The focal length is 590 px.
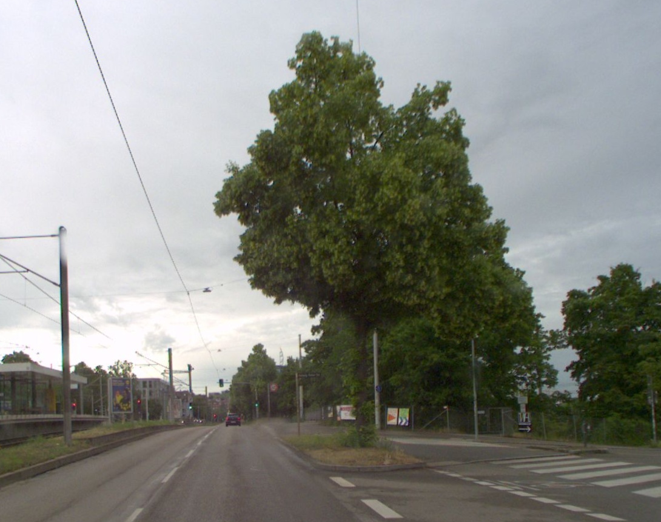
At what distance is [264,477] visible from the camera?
11144mm

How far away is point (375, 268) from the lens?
16.2m

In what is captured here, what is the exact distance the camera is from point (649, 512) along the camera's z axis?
27.2 feet

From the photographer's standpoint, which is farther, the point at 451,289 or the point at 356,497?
the point at 451,289

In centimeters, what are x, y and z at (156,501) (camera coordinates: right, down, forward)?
(-261, 353, 816)

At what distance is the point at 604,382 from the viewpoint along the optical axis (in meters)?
43.0

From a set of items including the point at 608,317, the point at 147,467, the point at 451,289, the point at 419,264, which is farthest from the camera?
the point at 608,317

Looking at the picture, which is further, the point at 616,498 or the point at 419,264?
the point at 419,264

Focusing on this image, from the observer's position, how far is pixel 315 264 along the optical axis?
611 inches

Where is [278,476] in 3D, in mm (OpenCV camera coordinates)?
(-1050, 4303, 11530)

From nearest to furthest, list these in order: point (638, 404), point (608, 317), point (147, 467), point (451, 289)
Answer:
point (147, 467), point (451, 289), point (638, 404), point (608, 317)

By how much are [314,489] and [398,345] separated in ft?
88.3

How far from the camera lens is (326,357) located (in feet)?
155

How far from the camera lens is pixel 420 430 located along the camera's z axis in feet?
112

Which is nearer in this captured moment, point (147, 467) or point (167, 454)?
point (147, 467)

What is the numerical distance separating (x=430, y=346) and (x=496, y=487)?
2496cm

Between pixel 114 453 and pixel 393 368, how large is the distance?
24.3m

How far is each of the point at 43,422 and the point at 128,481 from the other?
2292 centimetres

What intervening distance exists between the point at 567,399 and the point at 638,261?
10.6m

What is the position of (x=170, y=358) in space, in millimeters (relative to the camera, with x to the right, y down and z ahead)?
(-15088, 8630, 53321)

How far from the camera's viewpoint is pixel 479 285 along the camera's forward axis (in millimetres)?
16779

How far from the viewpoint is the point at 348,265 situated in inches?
603

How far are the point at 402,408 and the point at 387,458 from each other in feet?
76.2
